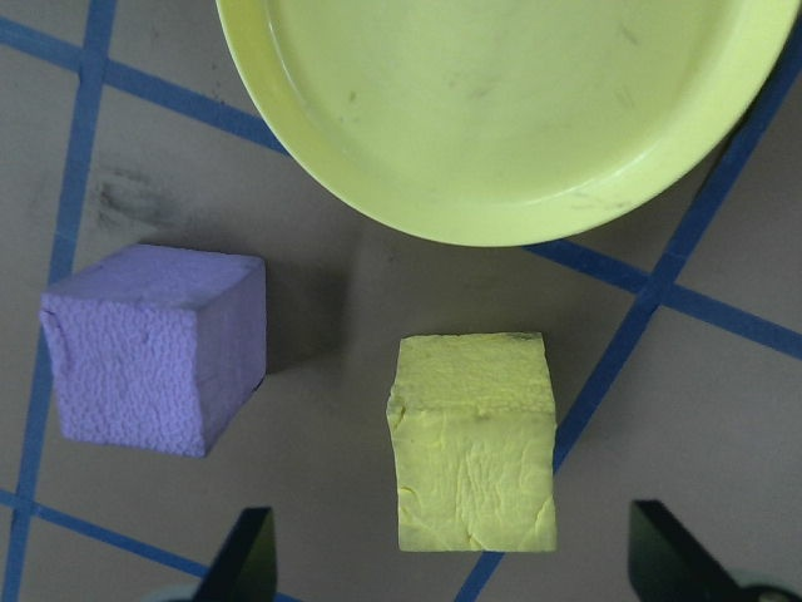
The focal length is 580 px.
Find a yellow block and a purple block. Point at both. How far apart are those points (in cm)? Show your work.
Yellow block: pixel (475, 442), depth: about 19.7 cm
Purple block: pixel (154, 348), depth: about 19.4 cm
Gap across the image: about 11.2 cm
Depth gap = 19.7 - 19.4 = 0.3 cm
Distance = sqrt(gap across the image^2 + depth gap^2) = sqrt(11.2^2 + 0.3^2) = 11.2 cm
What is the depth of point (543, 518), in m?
0.205
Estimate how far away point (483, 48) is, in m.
0.204
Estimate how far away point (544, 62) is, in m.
0.204
